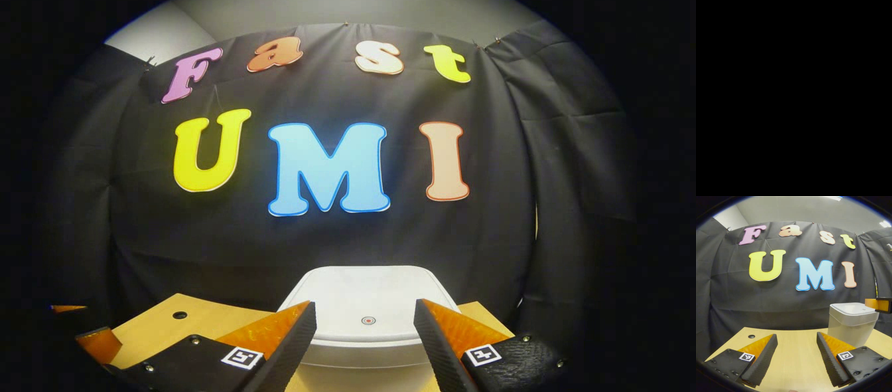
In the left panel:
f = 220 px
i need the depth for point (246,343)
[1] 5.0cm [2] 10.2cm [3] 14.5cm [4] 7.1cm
[4]
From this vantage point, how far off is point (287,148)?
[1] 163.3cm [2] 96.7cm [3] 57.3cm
[3]
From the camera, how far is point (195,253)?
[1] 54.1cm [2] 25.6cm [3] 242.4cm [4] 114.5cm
[1]
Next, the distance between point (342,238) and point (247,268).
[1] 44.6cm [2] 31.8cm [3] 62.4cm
[2]
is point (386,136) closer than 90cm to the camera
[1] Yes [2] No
[1]
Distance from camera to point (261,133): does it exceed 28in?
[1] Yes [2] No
[2]
